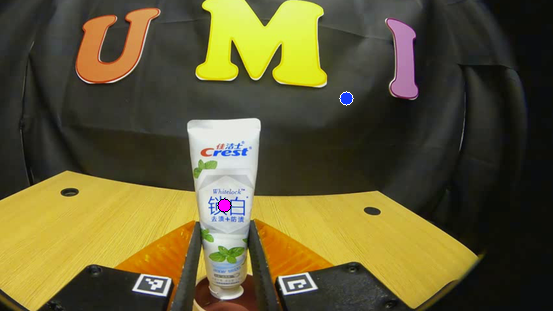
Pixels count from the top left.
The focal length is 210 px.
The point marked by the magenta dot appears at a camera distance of eleven centimetres.
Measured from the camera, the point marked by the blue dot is fifty-seven centimetres away.
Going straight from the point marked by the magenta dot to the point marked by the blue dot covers fifty-six centimetres.
